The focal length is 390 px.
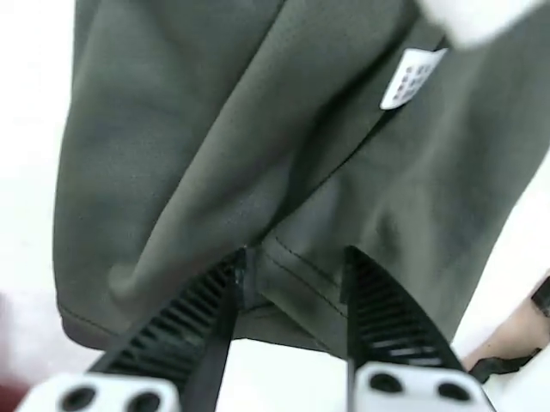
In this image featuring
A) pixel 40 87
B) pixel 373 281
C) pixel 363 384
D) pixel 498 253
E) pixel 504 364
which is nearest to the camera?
pixel 363 384

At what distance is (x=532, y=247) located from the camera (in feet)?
0.541

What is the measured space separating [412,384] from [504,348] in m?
0.152

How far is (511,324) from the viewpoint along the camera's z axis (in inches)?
7.26

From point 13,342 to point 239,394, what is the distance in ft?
0.354

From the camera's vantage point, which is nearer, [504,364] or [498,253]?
[498,253]

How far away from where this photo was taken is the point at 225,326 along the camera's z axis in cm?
10.7

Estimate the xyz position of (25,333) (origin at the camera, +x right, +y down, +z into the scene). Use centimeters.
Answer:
(-11.1, 5.7, 17.3)

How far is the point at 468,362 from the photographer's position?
194mm

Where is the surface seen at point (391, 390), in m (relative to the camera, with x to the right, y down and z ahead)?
(0.022, 0.035, 0.074)

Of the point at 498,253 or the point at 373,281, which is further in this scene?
the point at 498,253

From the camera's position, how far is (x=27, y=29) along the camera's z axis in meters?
0.121

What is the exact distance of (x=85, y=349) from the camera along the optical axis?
179 millimetres

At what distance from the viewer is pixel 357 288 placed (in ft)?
0.345

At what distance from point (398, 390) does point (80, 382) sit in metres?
0.059

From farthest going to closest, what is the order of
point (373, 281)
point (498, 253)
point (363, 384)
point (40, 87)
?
point (498, 253), point (40, 87), point (373, 281), point (363, 384)

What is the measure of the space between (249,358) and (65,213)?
4.26 inches

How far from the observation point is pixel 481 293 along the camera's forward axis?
175 mm

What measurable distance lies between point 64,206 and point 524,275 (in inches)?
7.33

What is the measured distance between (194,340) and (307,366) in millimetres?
117

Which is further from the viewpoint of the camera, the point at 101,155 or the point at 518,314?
the point at 518,314

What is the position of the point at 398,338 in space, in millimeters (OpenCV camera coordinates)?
(27, 30, 87)

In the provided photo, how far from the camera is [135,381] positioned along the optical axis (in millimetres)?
73
